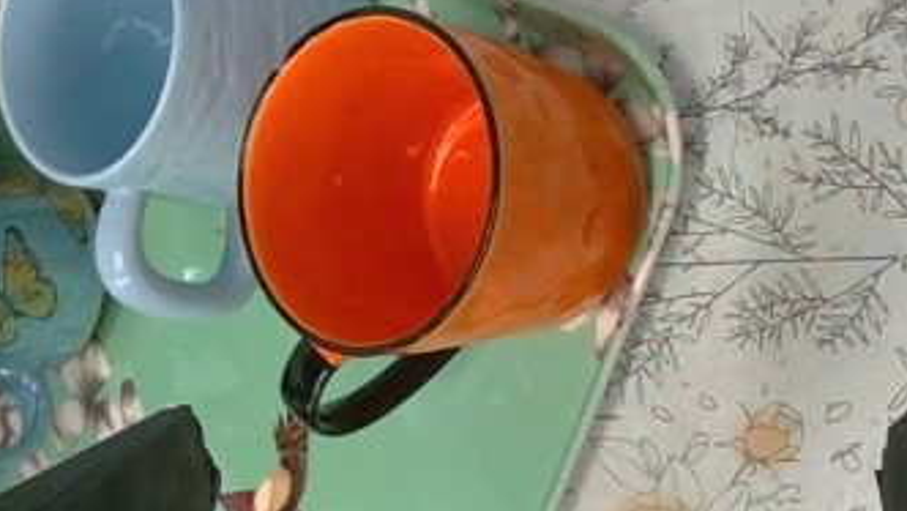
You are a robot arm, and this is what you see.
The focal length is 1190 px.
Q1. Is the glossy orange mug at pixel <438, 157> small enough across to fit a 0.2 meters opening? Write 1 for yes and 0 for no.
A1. 1

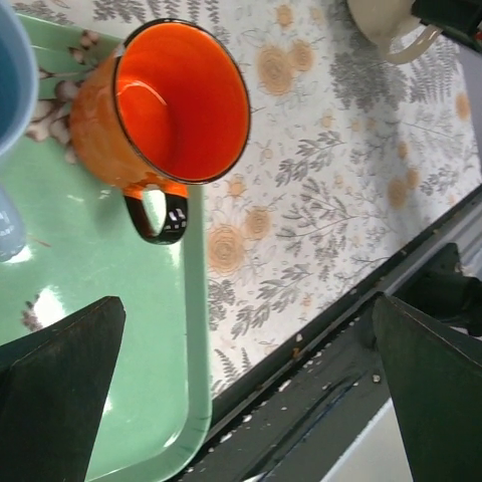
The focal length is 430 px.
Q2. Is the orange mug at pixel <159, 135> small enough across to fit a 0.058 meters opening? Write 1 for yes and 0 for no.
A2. 0

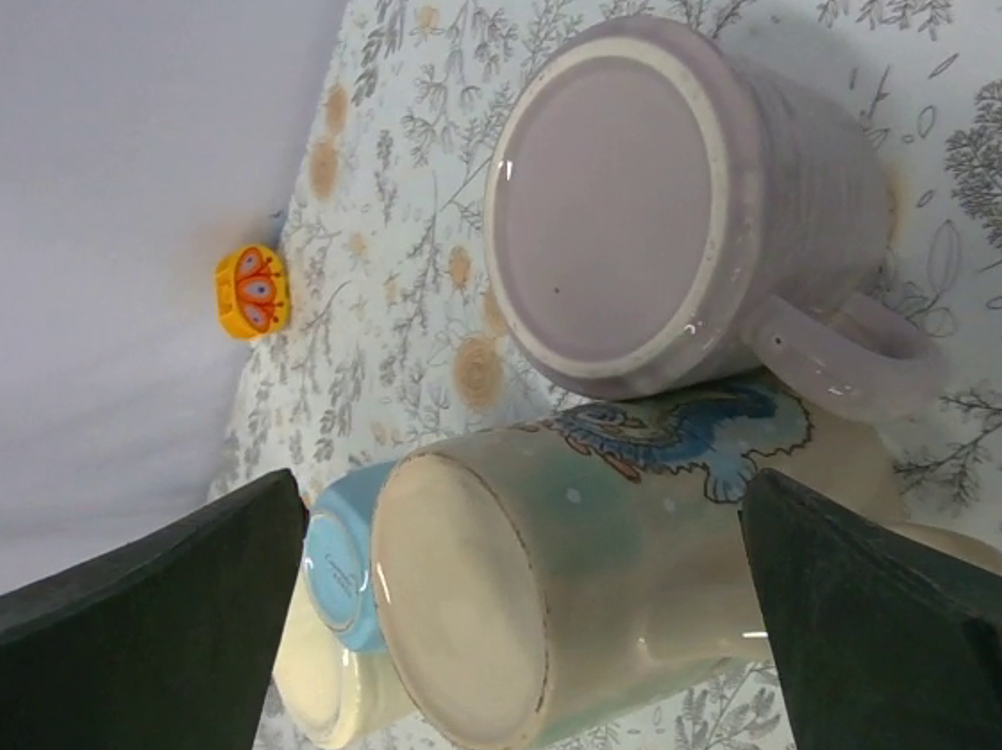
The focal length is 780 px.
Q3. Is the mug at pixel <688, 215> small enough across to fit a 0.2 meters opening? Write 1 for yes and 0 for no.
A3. 1

